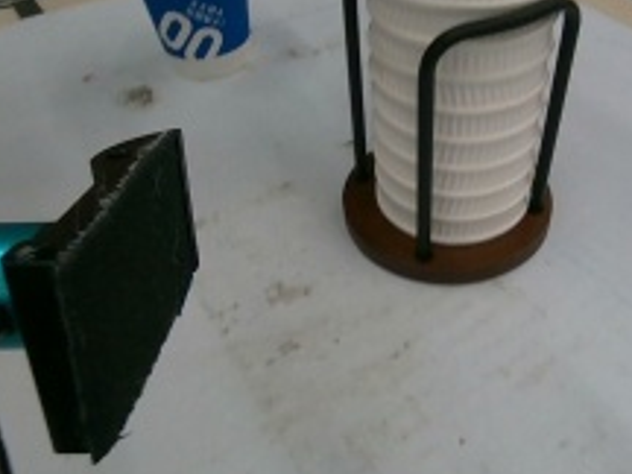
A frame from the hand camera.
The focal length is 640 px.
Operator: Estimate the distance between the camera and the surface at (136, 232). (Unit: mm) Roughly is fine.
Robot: approximately 91mm
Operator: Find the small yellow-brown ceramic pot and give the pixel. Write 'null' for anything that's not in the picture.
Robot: null
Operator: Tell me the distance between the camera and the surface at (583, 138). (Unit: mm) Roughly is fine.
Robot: approximately 361mm
